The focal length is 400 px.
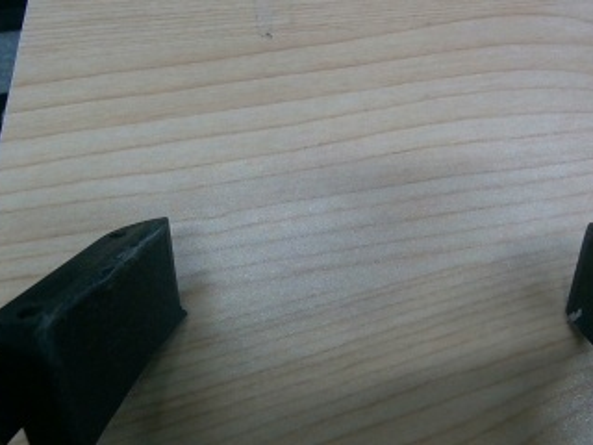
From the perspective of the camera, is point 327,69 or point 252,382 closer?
point 252,382

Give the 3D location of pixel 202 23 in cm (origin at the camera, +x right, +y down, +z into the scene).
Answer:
(-3.3, -7.0, 14.5)

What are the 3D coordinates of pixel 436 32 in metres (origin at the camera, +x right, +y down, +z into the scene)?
(0.050, -0.068, 0.139)

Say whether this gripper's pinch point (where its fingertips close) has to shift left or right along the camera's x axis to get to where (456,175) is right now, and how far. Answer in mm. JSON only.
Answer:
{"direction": "right", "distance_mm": 26}

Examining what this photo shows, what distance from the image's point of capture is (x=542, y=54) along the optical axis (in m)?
0.133

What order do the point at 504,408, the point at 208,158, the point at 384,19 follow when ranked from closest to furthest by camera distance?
the point at 504,408 → the point at 208,158 → the point at 384,19

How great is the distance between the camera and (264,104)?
12.8cm

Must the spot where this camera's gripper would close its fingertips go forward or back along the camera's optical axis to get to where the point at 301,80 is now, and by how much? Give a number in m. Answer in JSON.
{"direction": "forward", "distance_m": 0.021}

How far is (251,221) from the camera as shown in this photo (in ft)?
0.369

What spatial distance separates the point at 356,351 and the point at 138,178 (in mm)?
78

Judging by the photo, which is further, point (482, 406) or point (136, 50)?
point (136, 50)

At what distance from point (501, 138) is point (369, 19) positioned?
6.4 centimetres

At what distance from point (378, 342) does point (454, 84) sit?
3.47 inches

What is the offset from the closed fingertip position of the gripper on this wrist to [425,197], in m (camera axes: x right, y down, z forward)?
(0.016, -0.014, 0.002)

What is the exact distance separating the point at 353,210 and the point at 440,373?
0.048m

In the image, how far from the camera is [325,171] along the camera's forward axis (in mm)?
117

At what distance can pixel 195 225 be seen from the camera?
11.3 cm

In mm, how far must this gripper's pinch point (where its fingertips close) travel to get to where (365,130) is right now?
37

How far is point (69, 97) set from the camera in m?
0.132

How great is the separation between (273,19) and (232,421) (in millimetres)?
129

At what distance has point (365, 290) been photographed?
103 millimetres

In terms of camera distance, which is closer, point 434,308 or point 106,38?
point 434,308

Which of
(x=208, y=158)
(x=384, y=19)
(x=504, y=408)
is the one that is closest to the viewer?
(x=504, y=408)

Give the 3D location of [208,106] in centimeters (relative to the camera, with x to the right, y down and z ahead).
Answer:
(-2.7, -3.6, 12.9)

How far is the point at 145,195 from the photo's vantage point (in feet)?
0.384

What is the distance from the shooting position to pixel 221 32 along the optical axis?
142 millimetres

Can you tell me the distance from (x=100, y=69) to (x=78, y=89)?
0.010 meters
